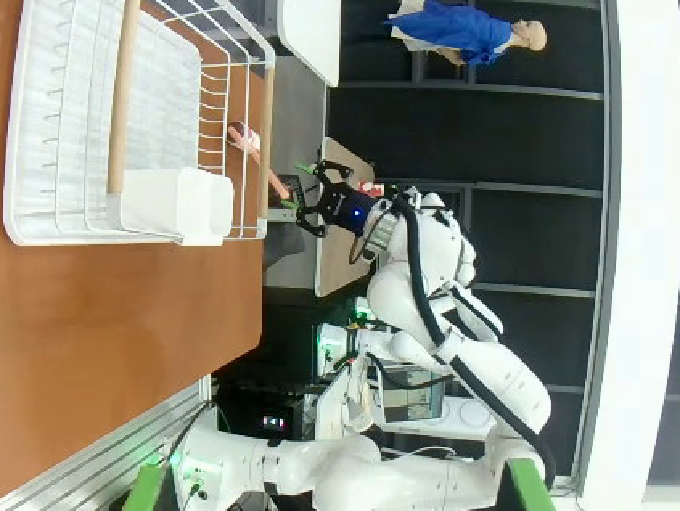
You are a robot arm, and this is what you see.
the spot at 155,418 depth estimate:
963 mm
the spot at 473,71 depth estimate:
3961 mm
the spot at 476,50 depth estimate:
3405 mm
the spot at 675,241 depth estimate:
3628 mm
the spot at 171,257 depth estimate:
850 mm
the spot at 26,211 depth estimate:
522 mm
